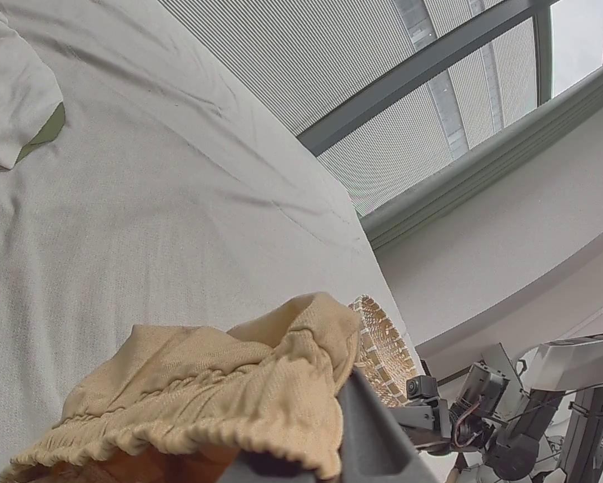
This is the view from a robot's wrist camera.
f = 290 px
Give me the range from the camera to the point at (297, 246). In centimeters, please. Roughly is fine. 69
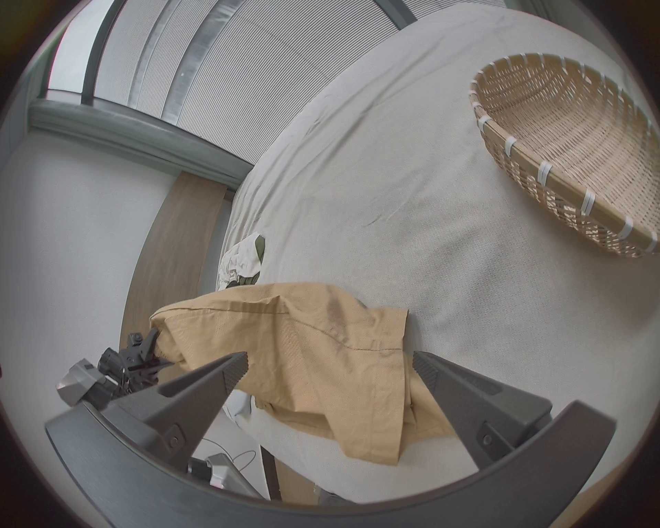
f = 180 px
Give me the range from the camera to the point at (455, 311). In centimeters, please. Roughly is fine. 16
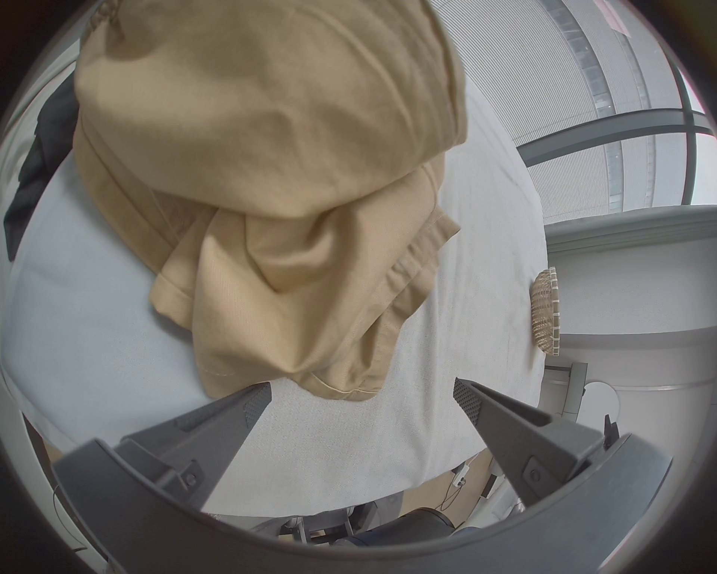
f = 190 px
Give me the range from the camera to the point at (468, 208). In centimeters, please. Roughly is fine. 26
